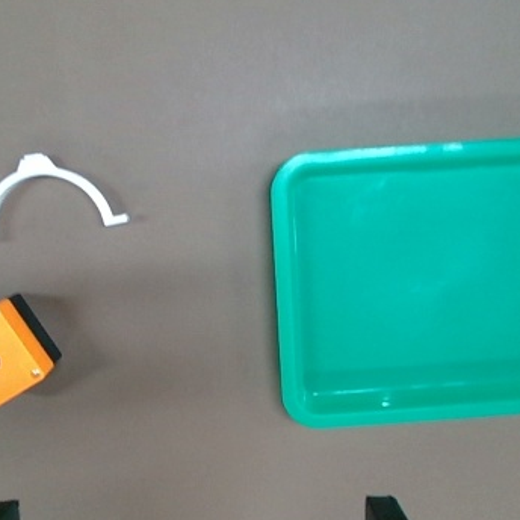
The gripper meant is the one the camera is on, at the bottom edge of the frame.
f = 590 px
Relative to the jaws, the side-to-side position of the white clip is 6.5 inches to the left.
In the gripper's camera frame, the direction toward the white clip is up.
